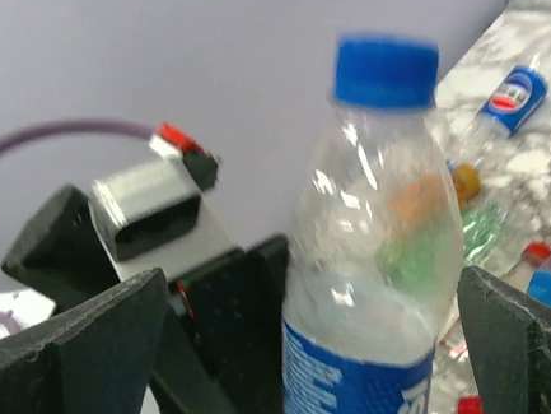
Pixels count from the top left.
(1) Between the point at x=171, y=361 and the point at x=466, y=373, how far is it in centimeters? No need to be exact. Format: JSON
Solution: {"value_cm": 36}
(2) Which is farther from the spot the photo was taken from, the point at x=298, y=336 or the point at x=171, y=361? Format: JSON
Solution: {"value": "point at x=171, y=361"}
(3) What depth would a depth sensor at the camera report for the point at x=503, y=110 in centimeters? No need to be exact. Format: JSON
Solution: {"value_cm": 60}
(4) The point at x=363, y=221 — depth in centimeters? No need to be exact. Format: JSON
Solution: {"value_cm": 15}
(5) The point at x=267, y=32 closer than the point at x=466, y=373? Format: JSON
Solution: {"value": false}
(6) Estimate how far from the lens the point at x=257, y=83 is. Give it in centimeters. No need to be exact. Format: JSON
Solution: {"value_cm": 75}
